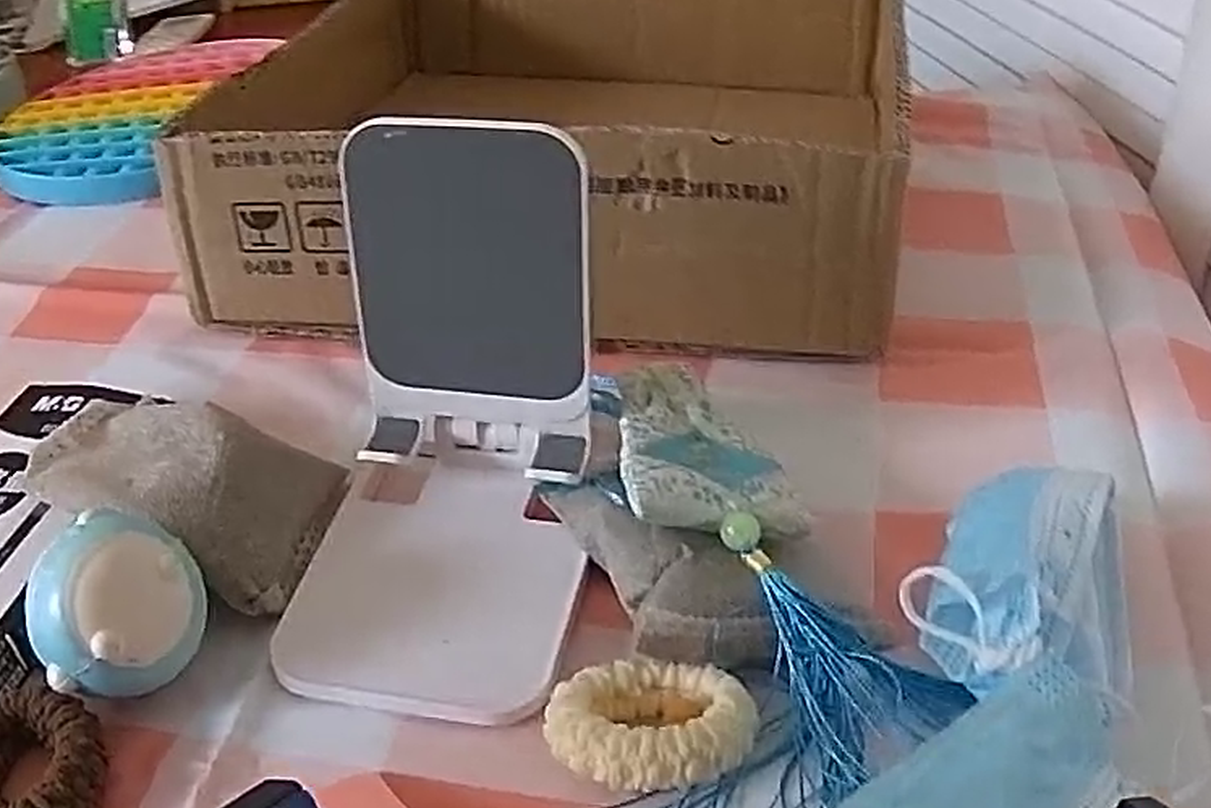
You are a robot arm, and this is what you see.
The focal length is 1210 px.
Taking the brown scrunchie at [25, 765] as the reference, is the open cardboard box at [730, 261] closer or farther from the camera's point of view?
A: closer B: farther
B
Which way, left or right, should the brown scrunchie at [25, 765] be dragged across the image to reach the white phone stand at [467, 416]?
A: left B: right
B
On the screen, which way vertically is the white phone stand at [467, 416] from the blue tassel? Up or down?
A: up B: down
A
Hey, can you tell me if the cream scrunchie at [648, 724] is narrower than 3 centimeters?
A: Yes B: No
B
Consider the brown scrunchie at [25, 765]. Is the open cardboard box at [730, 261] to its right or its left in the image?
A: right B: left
A
